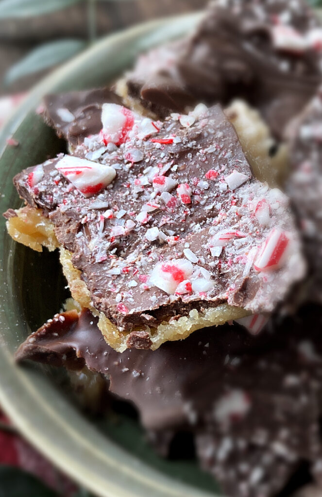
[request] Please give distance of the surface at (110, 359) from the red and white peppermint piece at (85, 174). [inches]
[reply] Approx. 1.7 in
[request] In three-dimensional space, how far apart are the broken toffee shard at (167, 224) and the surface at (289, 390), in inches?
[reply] Approx. 2.1 in
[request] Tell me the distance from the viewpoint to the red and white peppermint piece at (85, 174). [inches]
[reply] Approx. 6.2 in
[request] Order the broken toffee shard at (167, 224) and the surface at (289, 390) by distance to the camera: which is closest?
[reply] The surface at (289, 390)
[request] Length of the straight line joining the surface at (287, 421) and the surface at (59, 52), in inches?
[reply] Approx. 5.4 in
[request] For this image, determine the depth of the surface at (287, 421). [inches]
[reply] Approx. 4.6 in
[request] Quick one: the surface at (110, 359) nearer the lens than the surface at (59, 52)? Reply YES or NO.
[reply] YES
